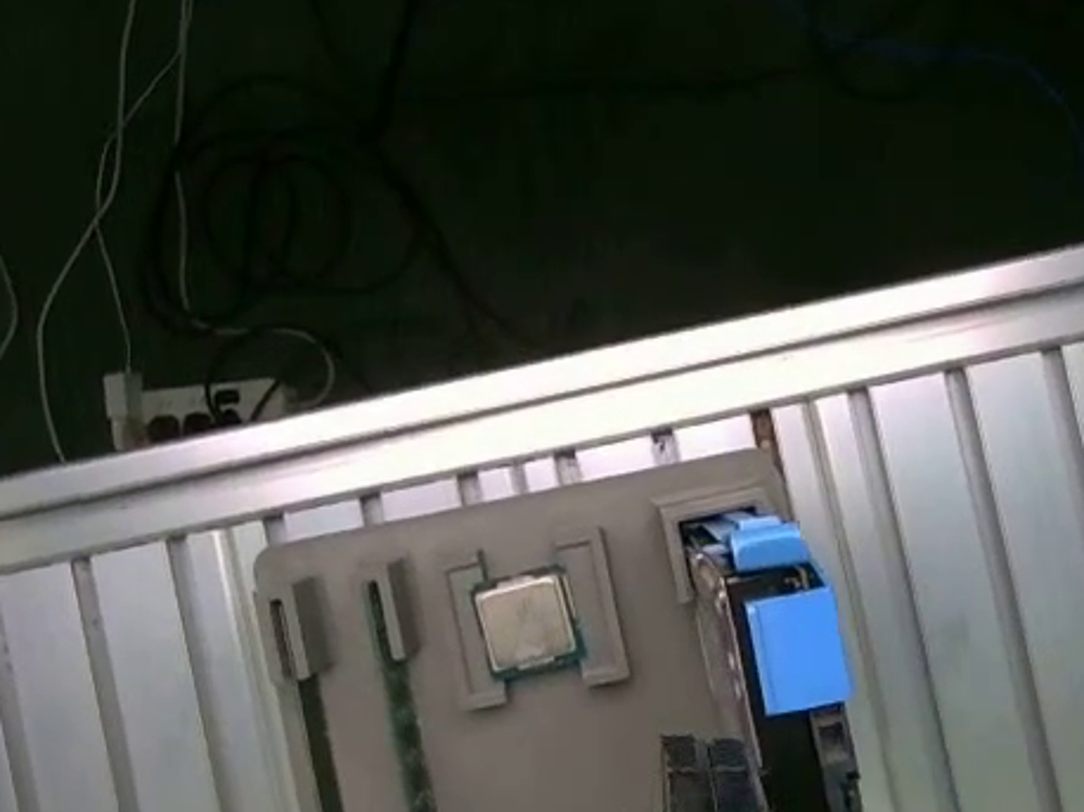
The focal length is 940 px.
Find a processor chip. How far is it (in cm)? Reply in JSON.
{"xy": [524, 609], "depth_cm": 35.1}
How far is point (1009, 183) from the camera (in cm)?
122.1
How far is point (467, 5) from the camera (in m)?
1.219
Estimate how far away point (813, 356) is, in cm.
37.6
